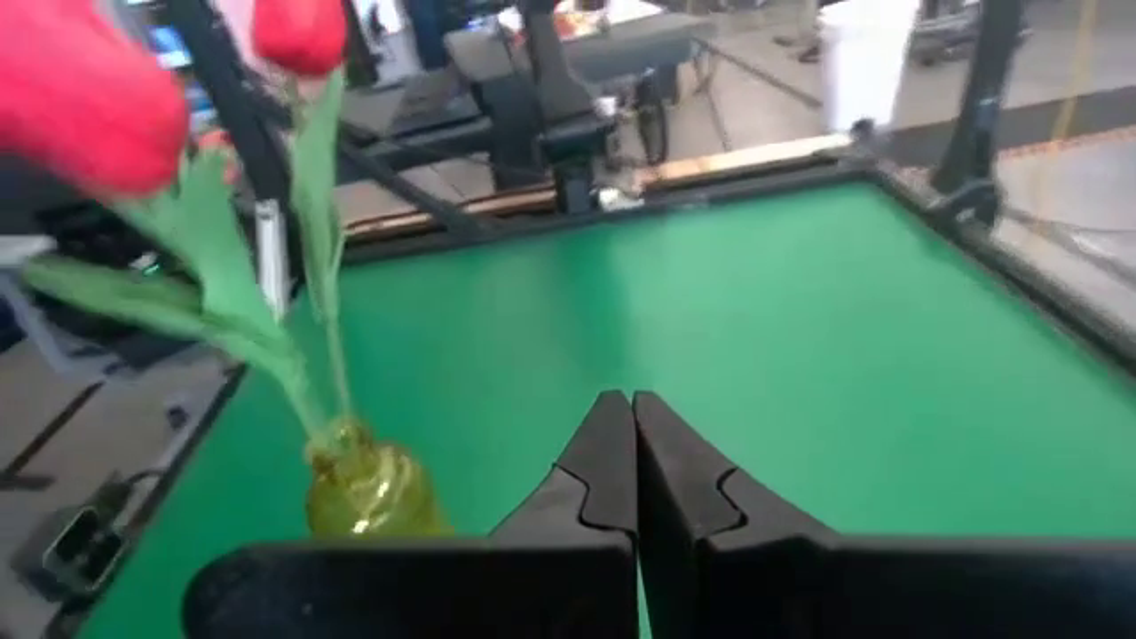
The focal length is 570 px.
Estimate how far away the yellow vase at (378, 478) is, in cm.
28.3
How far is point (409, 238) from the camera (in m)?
0.772
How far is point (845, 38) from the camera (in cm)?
302.3
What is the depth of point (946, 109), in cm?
323.2
